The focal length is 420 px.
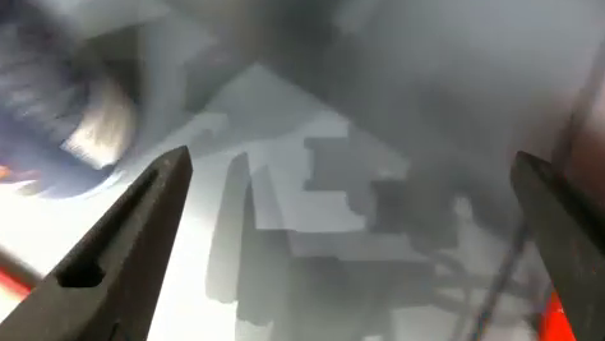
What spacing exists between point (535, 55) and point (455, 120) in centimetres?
7.0

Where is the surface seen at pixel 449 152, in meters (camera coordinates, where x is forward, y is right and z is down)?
(0.215, 0.078, -0.009)

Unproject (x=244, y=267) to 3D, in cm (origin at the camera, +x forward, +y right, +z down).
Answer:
(18.9, -2.6, 4.4)

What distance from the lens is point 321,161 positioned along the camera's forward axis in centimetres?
20.7

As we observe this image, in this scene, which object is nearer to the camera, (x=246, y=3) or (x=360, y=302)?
(x=360, y=302)

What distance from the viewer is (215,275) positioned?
0.19m

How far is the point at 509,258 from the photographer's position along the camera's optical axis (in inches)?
7.93

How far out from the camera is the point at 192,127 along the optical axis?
0.669ft

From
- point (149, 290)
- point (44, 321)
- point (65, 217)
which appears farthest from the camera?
point (65, 217)

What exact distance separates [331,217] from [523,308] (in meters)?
0.10

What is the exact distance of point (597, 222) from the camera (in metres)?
0.09

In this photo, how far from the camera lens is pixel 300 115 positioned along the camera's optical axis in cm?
21.3

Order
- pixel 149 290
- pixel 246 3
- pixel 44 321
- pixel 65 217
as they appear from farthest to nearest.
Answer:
pixel 246 3
pixel 65 217
pixel 149 290
pixel 44 321

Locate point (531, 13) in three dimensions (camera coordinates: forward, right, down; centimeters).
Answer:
(24.6, 14.0, -9.6)

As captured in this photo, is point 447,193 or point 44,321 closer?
point 44,321

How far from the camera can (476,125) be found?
22.2cm

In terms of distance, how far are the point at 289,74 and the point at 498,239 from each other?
0.14 meters

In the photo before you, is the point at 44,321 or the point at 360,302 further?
the point at 360,302

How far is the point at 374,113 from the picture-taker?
21.7 cm

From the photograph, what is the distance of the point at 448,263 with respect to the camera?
0.651 feet

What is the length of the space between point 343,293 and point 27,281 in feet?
0.45

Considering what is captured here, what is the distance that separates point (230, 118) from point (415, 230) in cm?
10.6

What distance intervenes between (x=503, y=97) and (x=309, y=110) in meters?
0.11
